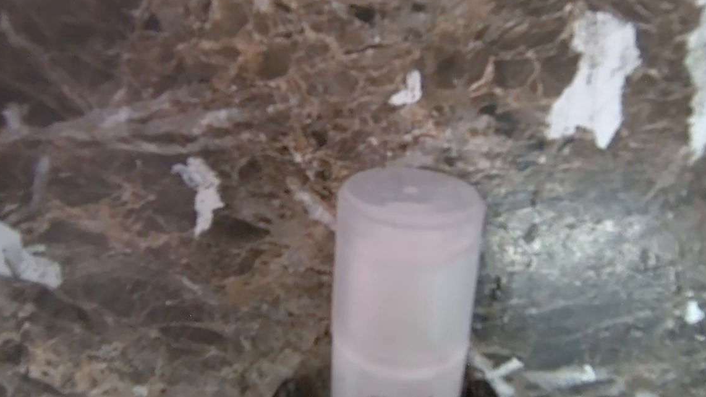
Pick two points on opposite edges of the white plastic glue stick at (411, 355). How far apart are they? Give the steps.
True span ≈ 2.3 cm
Edges: (332, 351), (465, 358)
Span in the image = √((465 - 332)² + (358 - 351)²) = 133 px
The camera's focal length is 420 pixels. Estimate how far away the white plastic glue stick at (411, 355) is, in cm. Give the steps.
Distance from the camera = focal length × true span / span in the image = 420 × 2.3 / 133 = 7.3 cm
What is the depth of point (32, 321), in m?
0.092
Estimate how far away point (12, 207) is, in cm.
8.5
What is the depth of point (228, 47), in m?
0.078
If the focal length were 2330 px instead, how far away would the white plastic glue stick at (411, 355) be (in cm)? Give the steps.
Distance from the camera = focal length × true span / span in the image = 2330 × 2.3 / 133 = 40.3 cm
